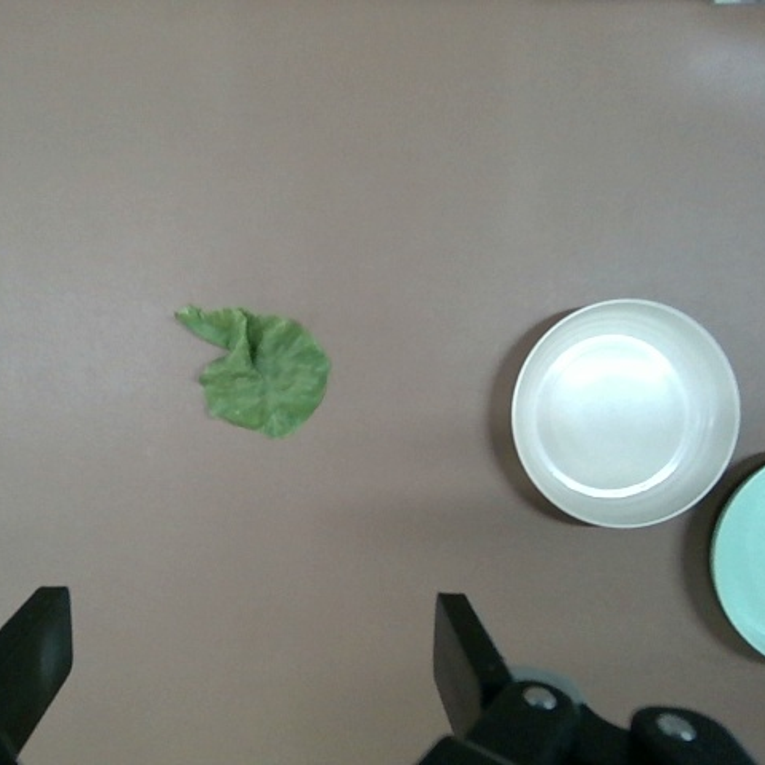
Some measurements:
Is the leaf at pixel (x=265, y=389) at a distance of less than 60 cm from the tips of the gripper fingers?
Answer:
Yep.
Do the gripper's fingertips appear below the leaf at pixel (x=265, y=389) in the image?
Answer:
Yep.
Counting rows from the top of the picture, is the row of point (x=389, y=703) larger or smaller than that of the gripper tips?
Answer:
Larger.
